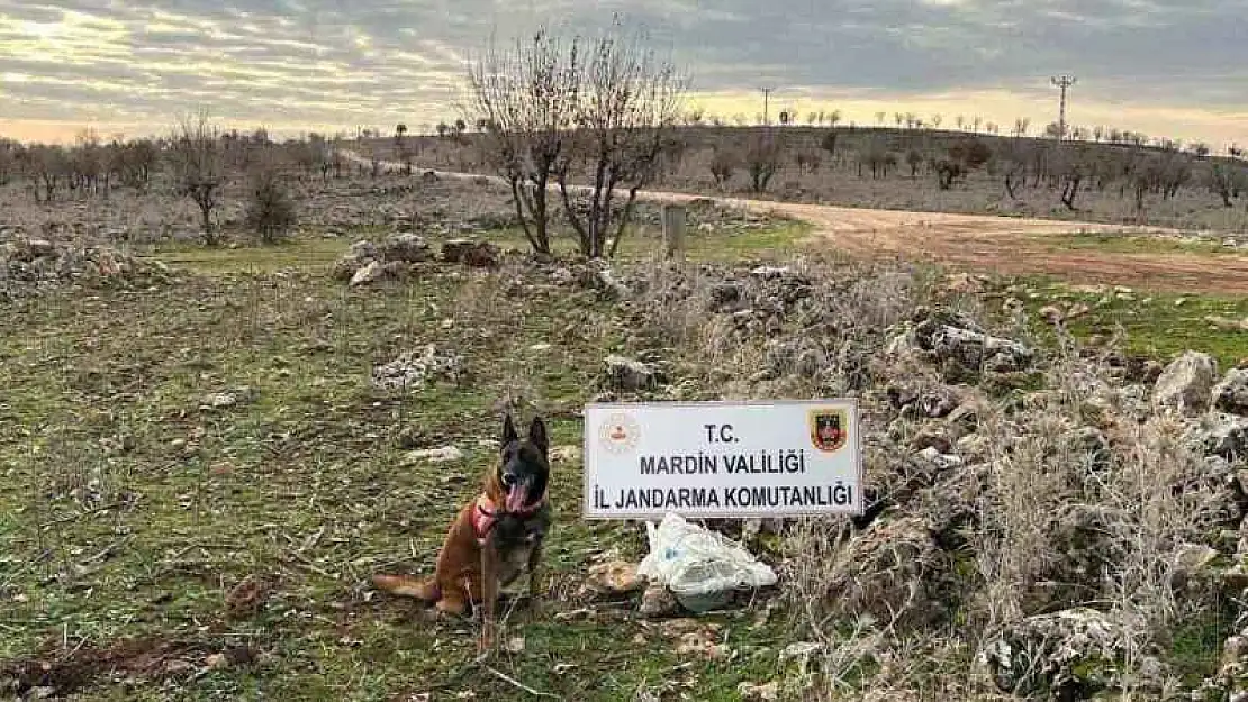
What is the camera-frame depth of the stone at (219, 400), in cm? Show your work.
Opposite edges: (201, 402), (238, 398)
Real span across the line of sight ≈ 25.1 cm
Span in the image = √((238 − 201)² + (402 − 398)²) = 37 px
Focal length ≈ 1080 px
Distance = focal length × real span ÷ span in the image = 1080 × 25.1 ÷ 37 = 732.6 cm
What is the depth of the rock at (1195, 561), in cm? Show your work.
Opposite edges: (1174, 555), (1217, 555)
Real span across the line of sight ≈ 14.0 cm
Span in the image = 1217 − 1174 = 43 px
Distance = focal length × real span ÷ span in the image = 1080 × 14.0 ÷ 43 = 351.6 cm
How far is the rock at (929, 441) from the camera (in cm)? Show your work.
Opposite edges: (912, 441), (951, 445)
Real span across the line of sight ≈ 17.4 cm
Span in the image = √((951 − 912)² + (445 − 441)²) = 39 px
Distance = focal length × real span ÷ span in the image = 1080 × 17.4 ÷ 39 = 481.8 cm
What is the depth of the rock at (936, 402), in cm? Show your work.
Opposite edges: (919, 402), (958, 402)
Real span across the line of sight ≈ 19.6 cm
Span in the image = 958 − 919 = 39 px
Distance = focal length × real span ÷ span in the image = 1080 × 19.6 ÷ 39 = 542.8 cm
